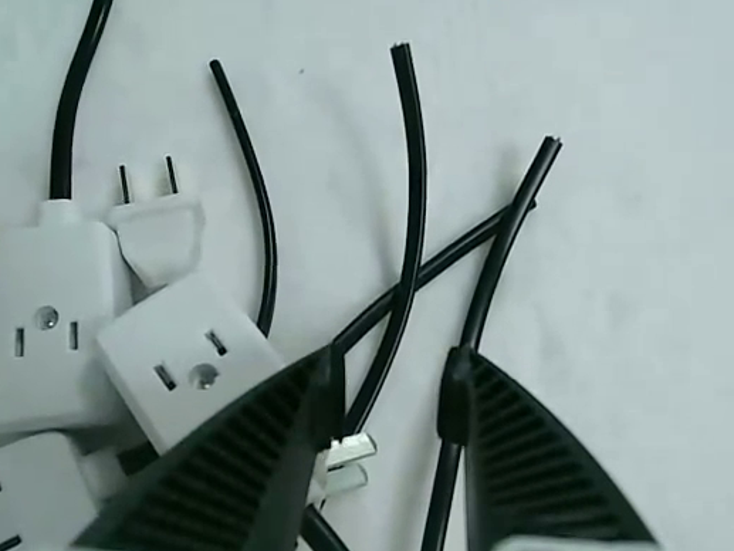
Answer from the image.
> What's farther from the viewpoint: the point at (98, 361) or the point at (220, 543)? Tell me briefly.
The point at (98, 361) is further away.
> Estimate the distance that separates the loose white two-prong plug at pixel (158, 232) and the point at (342, 242). Measure in centimetres. Tell me briefly.
It comes to 5.0 cm.
> which one closer to camera, the point at (543, 12) or the point at (381, 381)? Tell me briefly.
The point at (381, 381) is closer to the camera.
> What's the 3D distance the point at (78, 175) to the point at (543, 12)? Measure in centimetres. Tell me briefly.
15.2 cm
> If I'm looking through this camera, how far away is the loose white two-prong plug at pixel (158, 232)? Measure in centimetres. Tell me briefly.
17.1 cm, roughly.
> How far back from the lens is the point at (342, 242)? Measure in centimetres. Tell me briefly.
That's 18.4 cm.
> If I'm looking through this camera, how far away is the point at (544, 262)? Measure in centimetres. Tell me briefly.
Its depth is about 18.5 cm.
> Find the depth of the point at (78, 175). Measure in centimetres. Tell me briefly.
18.7 cm or so.
